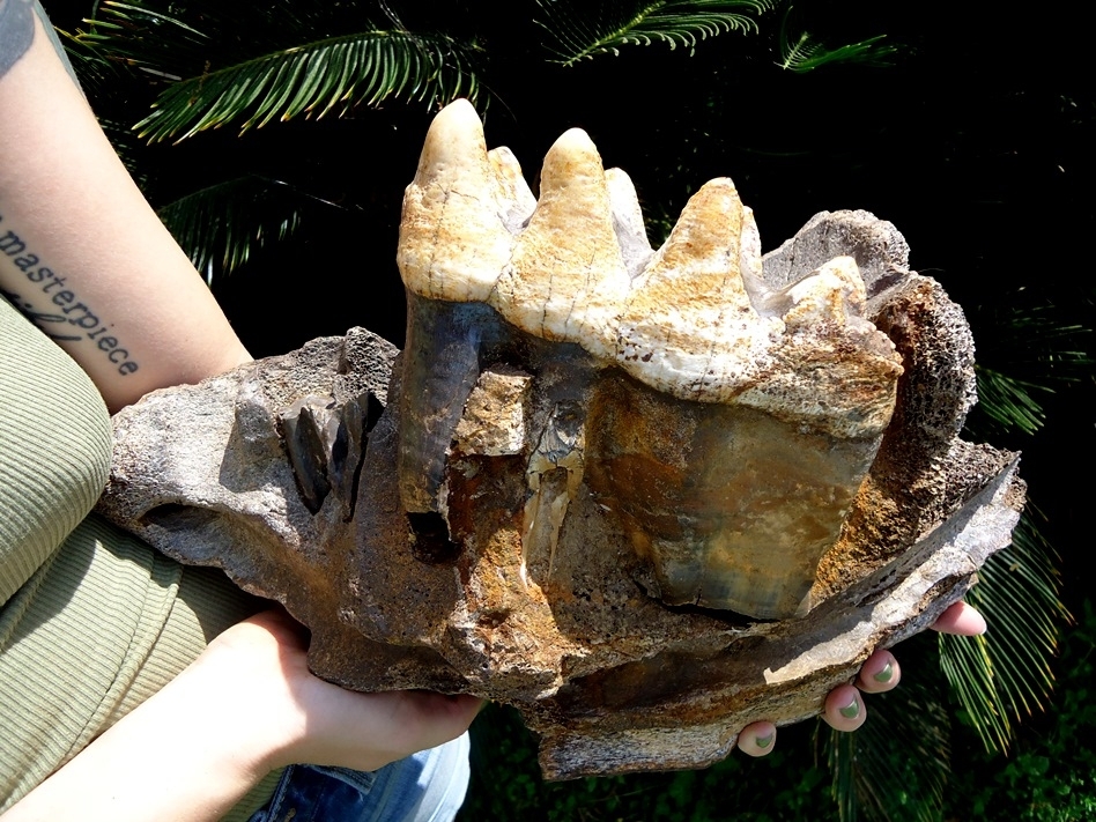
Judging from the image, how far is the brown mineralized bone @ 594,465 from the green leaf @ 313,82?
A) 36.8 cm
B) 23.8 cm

A

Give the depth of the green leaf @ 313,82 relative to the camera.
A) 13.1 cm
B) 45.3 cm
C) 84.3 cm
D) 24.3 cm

C

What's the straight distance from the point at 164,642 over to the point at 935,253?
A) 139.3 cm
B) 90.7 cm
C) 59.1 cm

C

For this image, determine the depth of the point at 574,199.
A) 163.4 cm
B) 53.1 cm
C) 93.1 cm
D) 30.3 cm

B

